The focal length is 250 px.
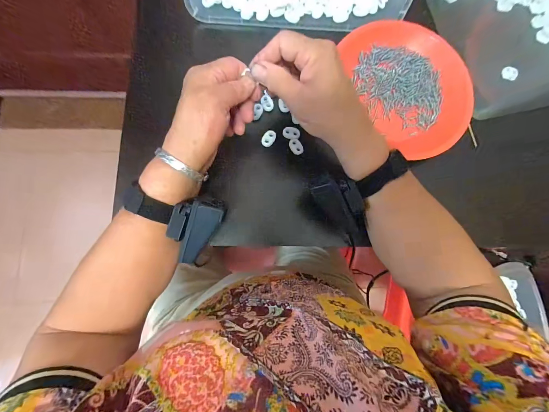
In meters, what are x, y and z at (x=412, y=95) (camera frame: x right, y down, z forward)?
(0.192, -0.153, 0.342)

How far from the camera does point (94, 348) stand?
239mm

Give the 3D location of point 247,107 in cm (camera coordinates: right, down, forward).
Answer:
(-2.9, -10.6, 26.5)

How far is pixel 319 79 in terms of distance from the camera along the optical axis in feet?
0.727

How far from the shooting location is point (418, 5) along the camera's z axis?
1.210ft

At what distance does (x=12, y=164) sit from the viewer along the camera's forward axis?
1.187m

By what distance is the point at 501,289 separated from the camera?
0.239m

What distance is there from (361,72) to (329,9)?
102 mm

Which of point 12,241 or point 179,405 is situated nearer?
point 179,405

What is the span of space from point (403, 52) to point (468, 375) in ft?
1.255

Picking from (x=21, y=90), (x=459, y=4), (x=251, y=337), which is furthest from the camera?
(x=21, y=90)

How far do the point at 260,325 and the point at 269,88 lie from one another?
227 mm

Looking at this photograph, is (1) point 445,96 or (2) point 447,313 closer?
(2) point 447,313

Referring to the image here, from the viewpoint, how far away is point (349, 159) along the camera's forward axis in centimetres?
25.1

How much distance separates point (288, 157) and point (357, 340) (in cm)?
22.6

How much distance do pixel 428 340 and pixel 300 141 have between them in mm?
252

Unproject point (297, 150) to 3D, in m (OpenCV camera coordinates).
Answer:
(0.030, -0.073, 0.323)

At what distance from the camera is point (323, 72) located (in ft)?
0.715

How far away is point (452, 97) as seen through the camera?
1.098 feet

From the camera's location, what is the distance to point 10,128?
113.0 cm

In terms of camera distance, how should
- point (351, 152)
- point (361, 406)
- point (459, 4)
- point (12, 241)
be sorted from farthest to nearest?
point (12, 241), point (459, 4), point (351, 152), point (361, 406)

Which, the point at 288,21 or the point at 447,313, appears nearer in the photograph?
the point at 447,313

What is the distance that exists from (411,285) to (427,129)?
0.208 m
